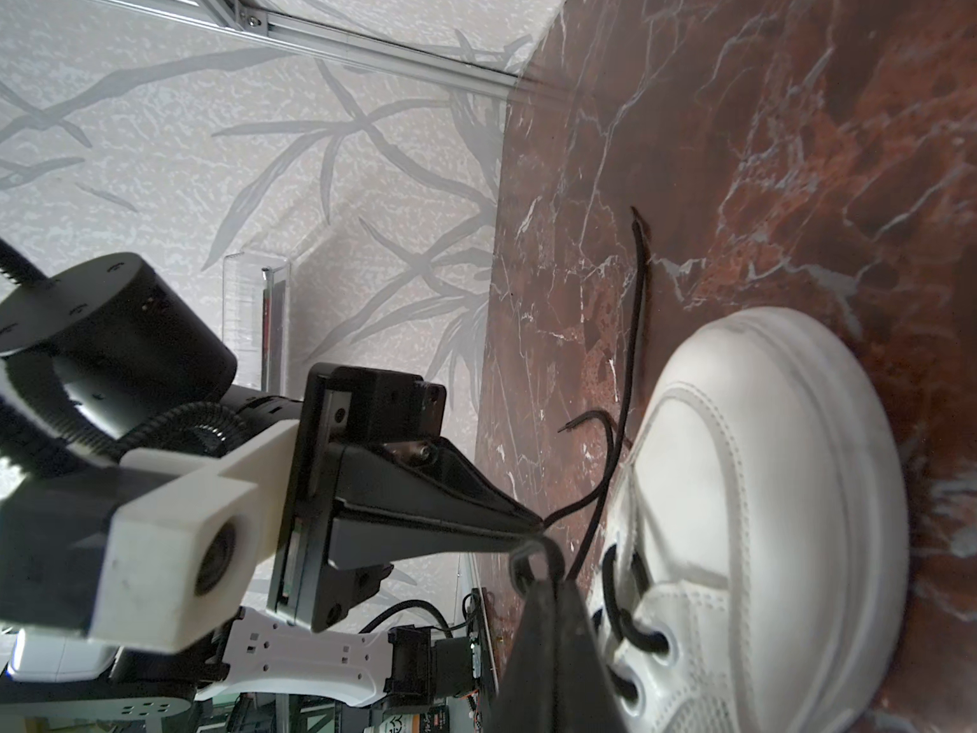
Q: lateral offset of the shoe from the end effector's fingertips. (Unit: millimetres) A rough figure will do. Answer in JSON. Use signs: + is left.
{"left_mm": -48}

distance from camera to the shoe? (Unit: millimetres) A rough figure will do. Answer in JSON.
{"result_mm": 101}

